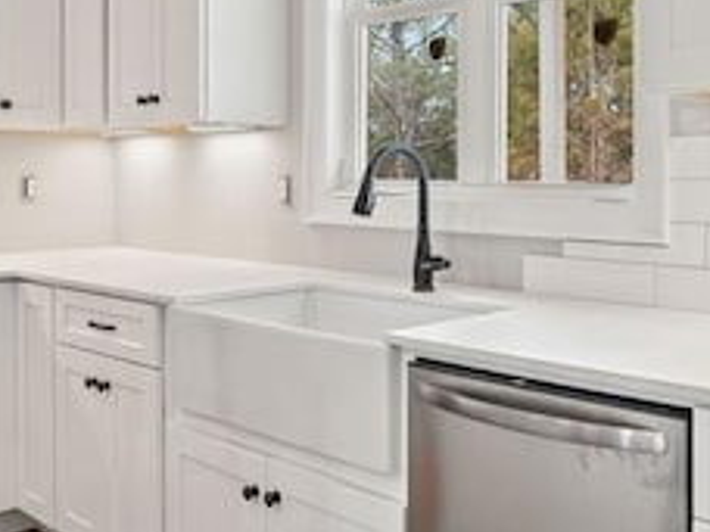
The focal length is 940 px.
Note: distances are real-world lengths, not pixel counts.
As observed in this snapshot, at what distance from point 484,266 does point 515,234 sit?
17 centimetres

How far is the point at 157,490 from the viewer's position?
2764 mm

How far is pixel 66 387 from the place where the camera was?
10.4 feet

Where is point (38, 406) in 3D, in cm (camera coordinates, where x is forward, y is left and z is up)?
(332, 98, -43)

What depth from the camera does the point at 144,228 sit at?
4.08 metres

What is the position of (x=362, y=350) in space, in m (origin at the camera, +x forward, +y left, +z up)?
(2.01, -0.03, -0.17)

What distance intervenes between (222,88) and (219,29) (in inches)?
7.5

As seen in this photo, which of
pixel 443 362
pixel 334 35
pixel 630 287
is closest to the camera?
pixel 443 362

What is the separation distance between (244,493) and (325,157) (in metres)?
1.19

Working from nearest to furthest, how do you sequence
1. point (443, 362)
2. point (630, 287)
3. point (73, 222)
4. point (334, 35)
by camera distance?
point (443, 362), point (630, 287), point (334, 35), point (73, 222)

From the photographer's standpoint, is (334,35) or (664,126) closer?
(664,126)

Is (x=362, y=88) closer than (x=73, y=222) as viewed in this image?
Yes

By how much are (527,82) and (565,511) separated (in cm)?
138

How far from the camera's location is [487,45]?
2.65 metres

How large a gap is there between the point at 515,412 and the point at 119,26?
2.35 metres

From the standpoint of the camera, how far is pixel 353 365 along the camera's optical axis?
2033mm

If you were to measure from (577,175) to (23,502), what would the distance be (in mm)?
2170

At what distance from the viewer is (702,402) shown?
141 centimetres

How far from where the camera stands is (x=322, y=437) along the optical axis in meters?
2.13

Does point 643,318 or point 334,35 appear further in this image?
point 334,35

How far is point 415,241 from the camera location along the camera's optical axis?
278cm

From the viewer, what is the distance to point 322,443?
2.13 meters

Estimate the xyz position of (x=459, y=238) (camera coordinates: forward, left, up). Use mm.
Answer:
(2702, -310, 85)
